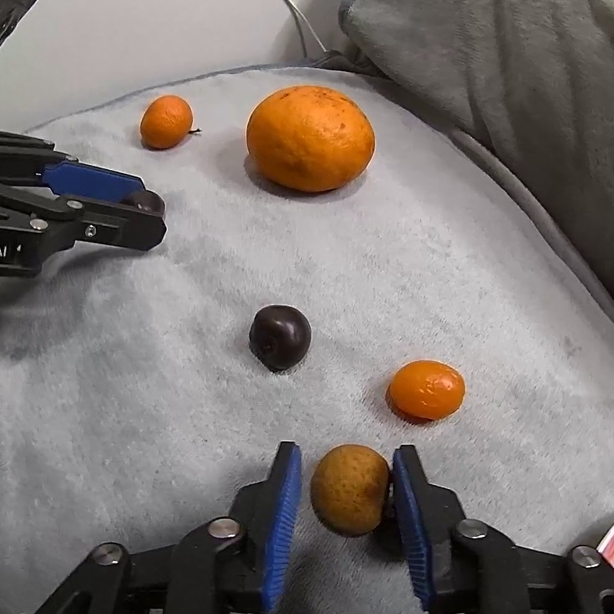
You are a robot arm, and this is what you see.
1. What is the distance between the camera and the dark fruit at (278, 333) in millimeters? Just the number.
142
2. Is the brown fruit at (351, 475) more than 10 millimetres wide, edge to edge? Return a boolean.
True
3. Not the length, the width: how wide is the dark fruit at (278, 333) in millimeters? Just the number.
23
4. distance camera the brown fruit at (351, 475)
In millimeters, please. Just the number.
117
